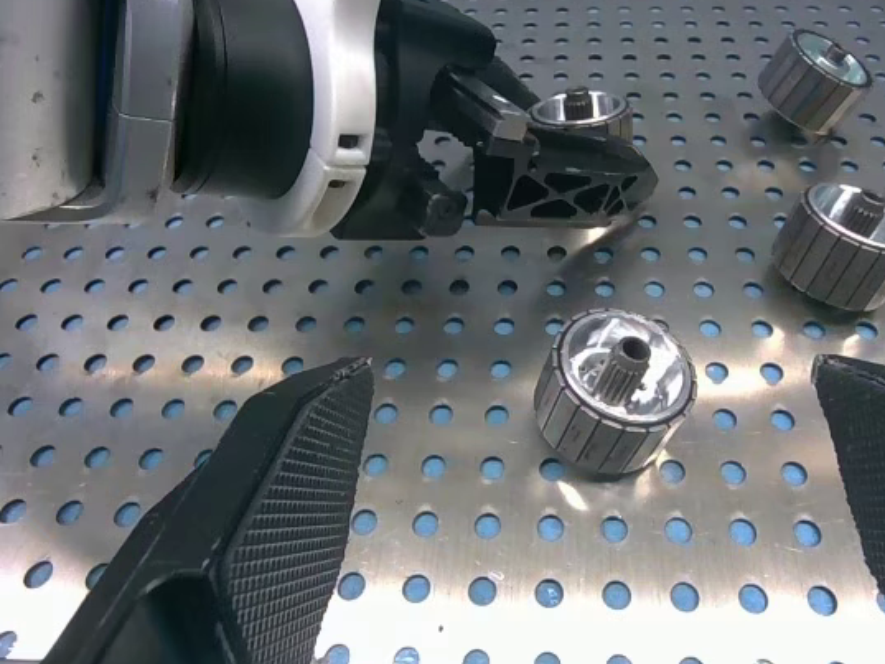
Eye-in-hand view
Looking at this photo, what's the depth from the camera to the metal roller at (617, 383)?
It's roughly 16.7 centimeters from the lens.
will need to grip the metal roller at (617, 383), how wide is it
Approximately 3.8 centimeters.
